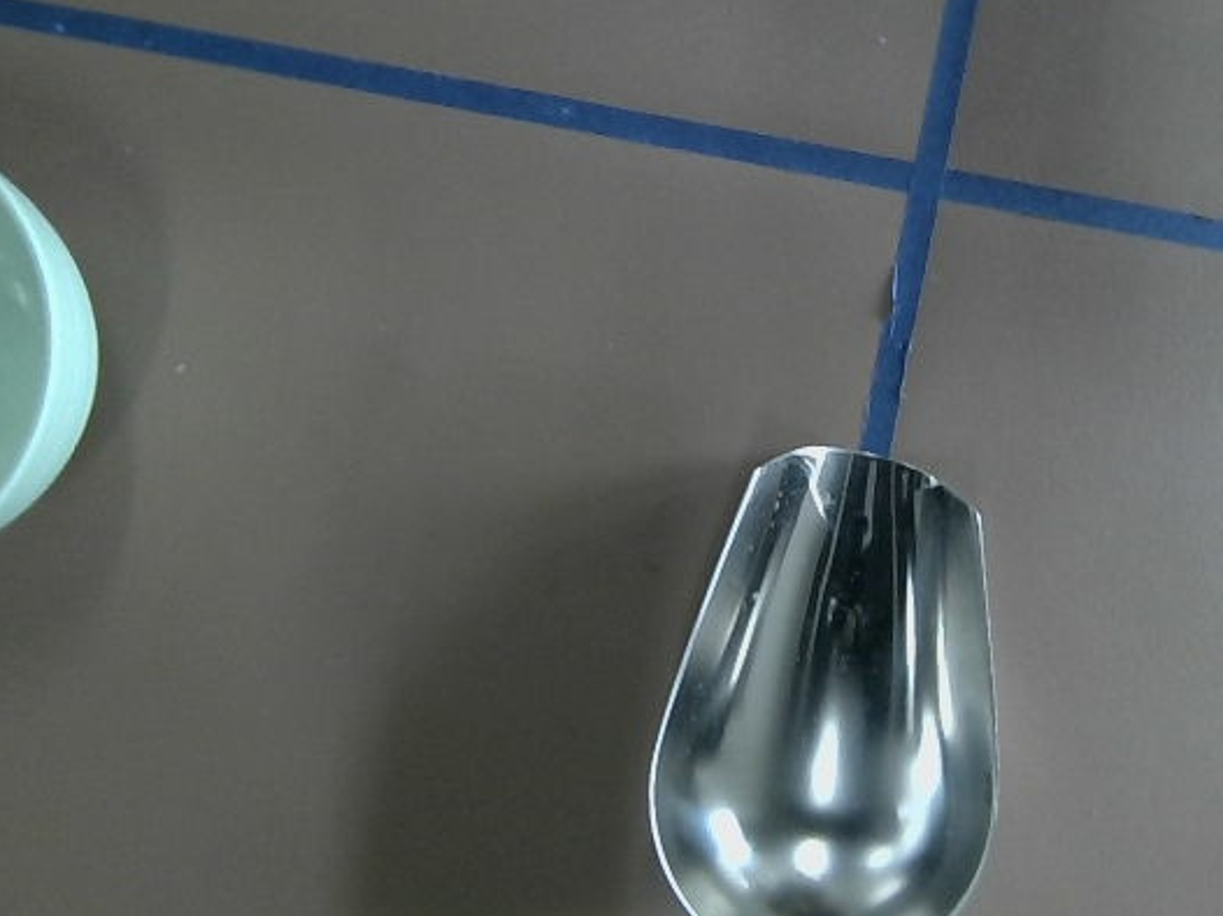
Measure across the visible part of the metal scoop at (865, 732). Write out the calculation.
True size ≈ 9.9 cm
Opposite edges: (661, 732), (993, 732)
Size in the image = 993 - 661 = 332 px
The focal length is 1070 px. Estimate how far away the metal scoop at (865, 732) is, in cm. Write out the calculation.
Distance from the camera = focal length × true size / size in the image = 1070 × 9.9 / 332 = 31.9 cm
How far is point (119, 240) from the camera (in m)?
0.35
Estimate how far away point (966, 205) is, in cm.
34.6
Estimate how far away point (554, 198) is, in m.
0.35
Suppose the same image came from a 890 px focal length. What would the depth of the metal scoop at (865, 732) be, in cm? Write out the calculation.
Distance from the camera = focal length × true size / size in the image = 890 × 9.9 / 332 = 26.5 cm
